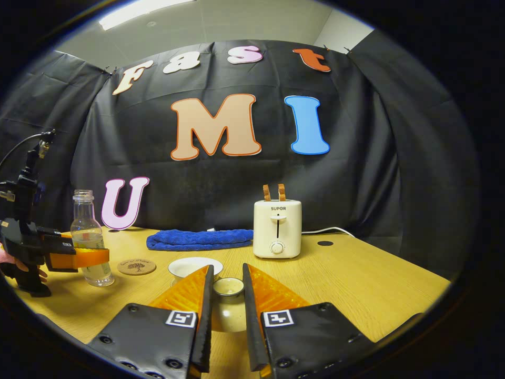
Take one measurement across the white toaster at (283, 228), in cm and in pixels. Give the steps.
Physical size ≈ 12.4 cm
Edge pixels: (253, 228), (301, 228)
Size in pixels = 301 - 253 = 48 px
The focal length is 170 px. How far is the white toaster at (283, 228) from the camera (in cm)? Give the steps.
Distance = focal length · physical size / size in pixels = 170 · 12.4 / 48 = 43.9 cm
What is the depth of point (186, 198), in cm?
74.9
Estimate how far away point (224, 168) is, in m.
0.70
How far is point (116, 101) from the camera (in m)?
0.82
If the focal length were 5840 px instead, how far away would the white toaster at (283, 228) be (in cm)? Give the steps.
Distance = focal length · physical size / size in pixels = 5840 · 12.4 / 48 = 1508.7 cm
